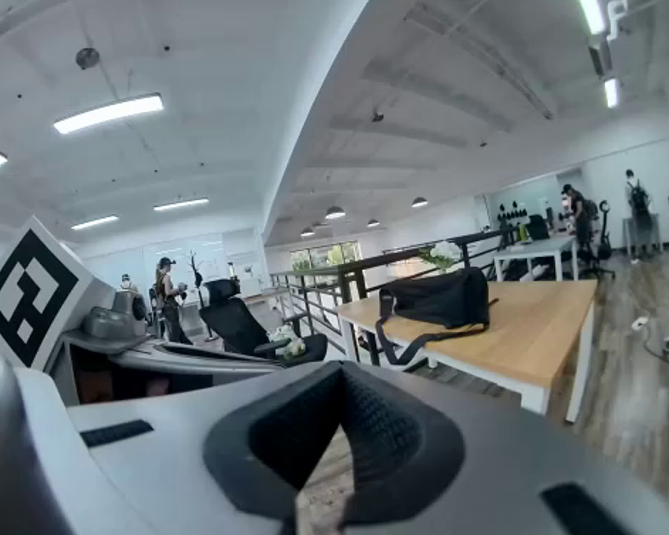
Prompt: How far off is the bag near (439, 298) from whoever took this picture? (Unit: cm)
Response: approx. 71.2 centimetres

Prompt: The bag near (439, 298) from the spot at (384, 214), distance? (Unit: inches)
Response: approx. 240.2 inches

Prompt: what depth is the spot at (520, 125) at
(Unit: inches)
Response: approx. 144.3 inches

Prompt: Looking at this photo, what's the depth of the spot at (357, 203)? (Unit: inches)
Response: approx. 256.1 inches

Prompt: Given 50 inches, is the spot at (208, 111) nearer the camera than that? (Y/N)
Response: N

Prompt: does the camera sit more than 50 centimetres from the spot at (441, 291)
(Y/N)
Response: Y

